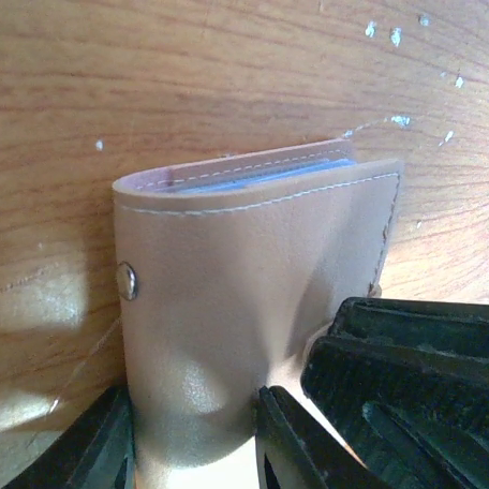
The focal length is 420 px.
What move do the gripper fingers need, in their own frame, to reach the card holder at (245, 249)?
0.3 in right, 1.7 in up and 0.2 in back in the hand's frame.
